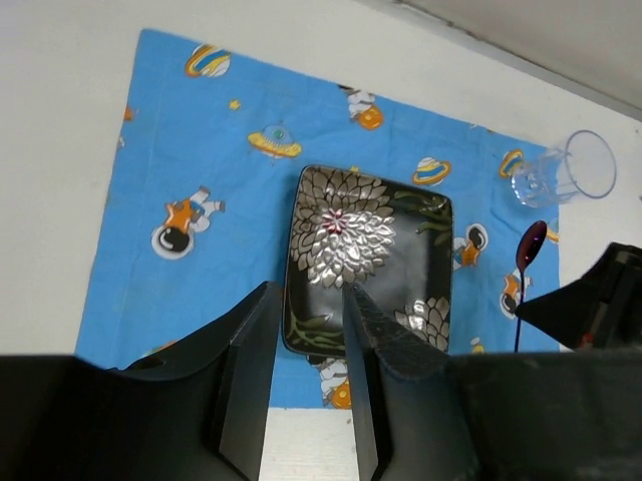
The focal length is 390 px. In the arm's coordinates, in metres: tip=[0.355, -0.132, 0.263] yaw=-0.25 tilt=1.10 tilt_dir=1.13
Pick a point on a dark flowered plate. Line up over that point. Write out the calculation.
Dark flowered plate: at (375, 232)
Spot straight below the gripper: (229, 306)
Error right in the picture: about 0.155 m
Error up in the picture: about 0.080 m
Picture right, in the arm's axes = (cos(yaw), sin(yaw)) = (cos(-0.25), sin(-0.25)) = (0.969, -0.247)
Picture up, in the arm's axes = (-sin(yaw), cos(yaw)) = (0.247, 0.969)
Move = error right * picture right + error up * picture up = 0.155 * (0.969, -0.247) + 0.080 * (0.247, 0.969) = (0.170, 0.039) m
New position = tip + move = (0.355, -0.132) + (0.170, 0.039) = (0.525, -0.093) m
Distance to move = sqrt(0.170^2 + 0.039^2) = 0.174 m
Lined up to begin with (within 0.02 m)? 0.174 >= 0.02, so no
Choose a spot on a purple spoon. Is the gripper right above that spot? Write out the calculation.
Purple spoon: at (534, 237)
Spot straight below the gripper: (229, 306)
Error right in the picture: about 0.301 m
Error up in the picture: about 0.067 m
Picture right, in the arm's axes = (cos(yaw), sin(yaw)) = (cos(-0.25), sin(-0.25)) = (0.969, -0.247)
Picture up, in the arm's axes = (-sin(yaw), cos(yaw)) = (0.247, 0.969)
Move = error right * picture right + error up * picture up = 0.301 * (0.969, -0.247) + 0.067 * (0.247, 0.969) = (0.308, -0.009) m
New position = tip + move = (0.355, -0.132) + (0.308, -0.009) = (0.663, -0.141) m
Distance to move = sqrt(0.308^2 + (-0.009)^2) = 0.308 m
Lined up (within 0.02 m)? 0.308 >= 0.02, so no
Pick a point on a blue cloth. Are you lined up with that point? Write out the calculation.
Blue cloth: at (226, 122)
Spot straight below the gripper: (229, 306)
Error right in the picture: about -0.011 m
Error up in the picture: about 0.187 m
Picture right, in the arm's axes = (cos(yaw), sin(yaw)) = (cos(-0.25), sin(-0.25)) = (0.969, -0.247)
Picture up, in the arm's axes = (-sin(yaw), cos(yaw)) = (0.247, 0.969)
Move = error right * picture right + error up * picture up = -0.011 * (0.969, -0.247) + 0.187 * (0.247, 0.969) = (0.036, 0.184) m
New position = tip + move = (0.355, -0.132) + (0.036, 0.184) = (0.391, 0.052) m
Distance to move = sqrt(0.036^2 + 0.184^2) = 0.187 m
Lined up (within 0.02 m)? 0.187 >= 0.02, so no
